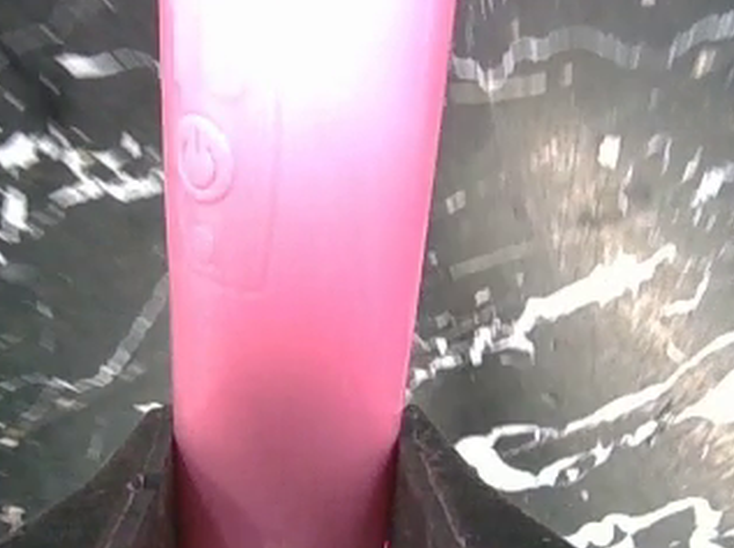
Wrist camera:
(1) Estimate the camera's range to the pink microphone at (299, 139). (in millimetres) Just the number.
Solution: 94
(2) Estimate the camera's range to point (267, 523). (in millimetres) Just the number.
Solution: 118
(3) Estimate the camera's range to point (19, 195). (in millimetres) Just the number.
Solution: 305
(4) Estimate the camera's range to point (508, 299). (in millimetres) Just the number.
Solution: 280
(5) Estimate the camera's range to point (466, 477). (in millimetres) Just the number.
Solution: 110
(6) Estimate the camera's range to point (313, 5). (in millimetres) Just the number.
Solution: 89
